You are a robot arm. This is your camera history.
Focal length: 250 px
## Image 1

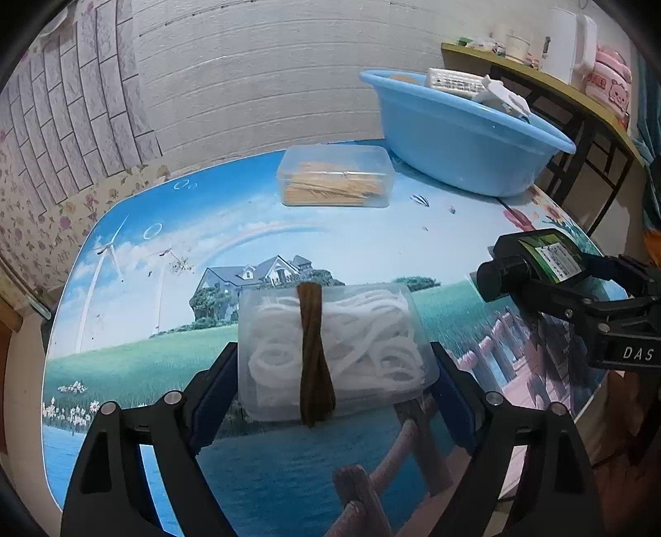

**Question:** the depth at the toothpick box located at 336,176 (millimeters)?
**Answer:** Approximately 192 mm

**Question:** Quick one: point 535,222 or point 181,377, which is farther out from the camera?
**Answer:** Point 535,222

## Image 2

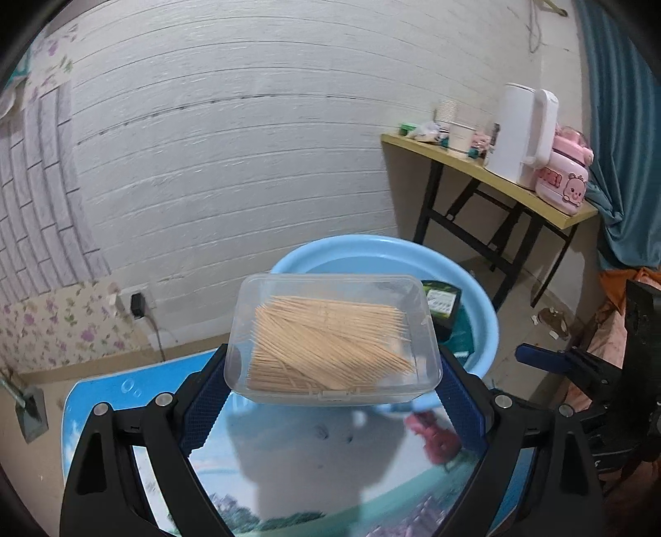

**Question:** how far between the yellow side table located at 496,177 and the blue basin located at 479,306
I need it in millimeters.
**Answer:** Approximately 322 mm

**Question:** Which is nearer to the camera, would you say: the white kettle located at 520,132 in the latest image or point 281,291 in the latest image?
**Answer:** Point 281,291 in the latest image

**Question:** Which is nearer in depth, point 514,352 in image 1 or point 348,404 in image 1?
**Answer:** Point 348,404 in image 1

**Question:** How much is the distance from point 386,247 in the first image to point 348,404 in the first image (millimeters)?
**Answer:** Approximately 108 mm

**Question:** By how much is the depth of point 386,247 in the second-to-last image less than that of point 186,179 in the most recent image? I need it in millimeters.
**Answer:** 363 mm

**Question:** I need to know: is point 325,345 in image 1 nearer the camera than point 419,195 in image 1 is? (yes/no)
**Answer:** Yes

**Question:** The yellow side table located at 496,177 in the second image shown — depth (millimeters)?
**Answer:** Approximately 408 mm

